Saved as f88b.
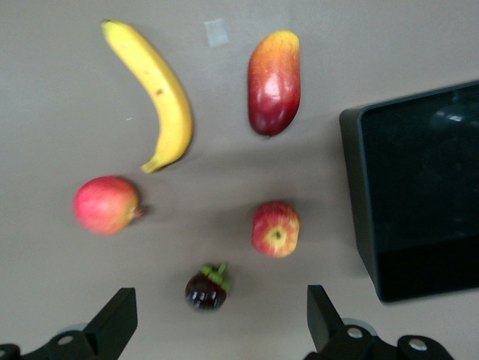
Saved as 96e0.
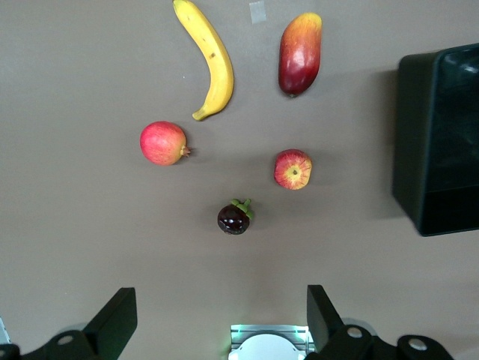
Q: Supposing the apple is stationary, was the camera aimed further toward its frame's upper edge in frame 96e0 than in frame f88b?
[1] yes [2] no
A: 2
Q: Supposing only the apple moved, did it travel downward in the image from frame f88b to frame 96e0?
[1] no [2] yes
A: 1
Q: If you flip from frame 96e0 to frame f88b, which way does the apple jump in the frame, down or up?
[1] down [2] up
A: 1
